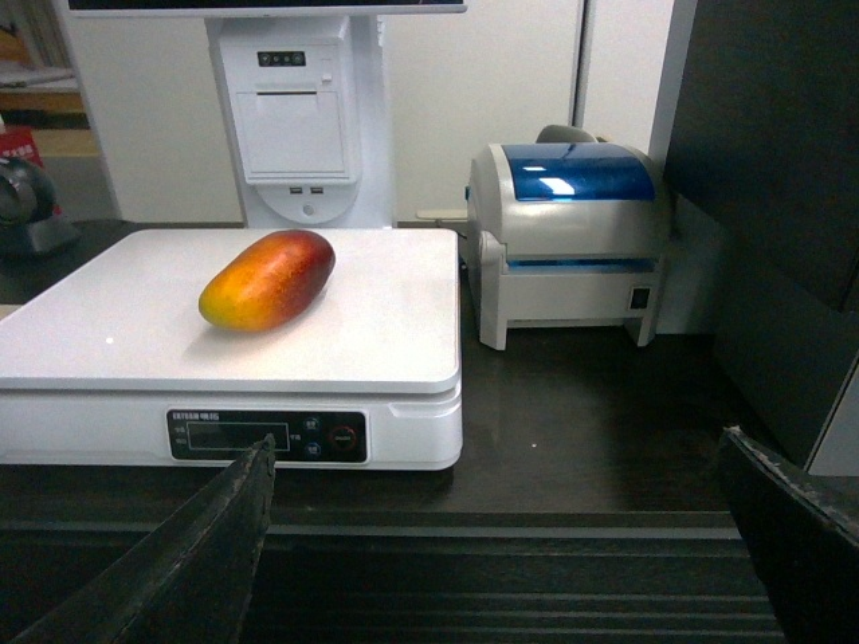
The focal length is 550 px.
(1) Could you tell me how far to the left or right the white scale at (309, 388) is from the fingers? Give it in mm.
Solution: Maybe 95 mm to the left.
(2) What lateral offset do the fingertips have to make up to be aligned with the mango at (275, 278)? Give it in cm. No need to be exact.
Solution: Roughly 13 cm to the left.
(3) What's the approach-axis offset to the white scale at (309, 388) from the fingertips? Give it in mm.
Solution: 205 mm forward.
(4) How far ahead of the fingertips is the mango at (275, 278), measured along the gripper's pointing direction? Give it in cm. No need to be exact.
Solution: 27 cm from the fingertips.
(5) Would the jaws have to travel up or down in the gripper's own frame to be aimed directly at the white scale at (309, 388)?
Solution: It's down in the gripper's frame.
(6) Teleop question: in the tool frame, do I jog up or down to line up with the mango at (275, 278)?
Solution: Shift down.
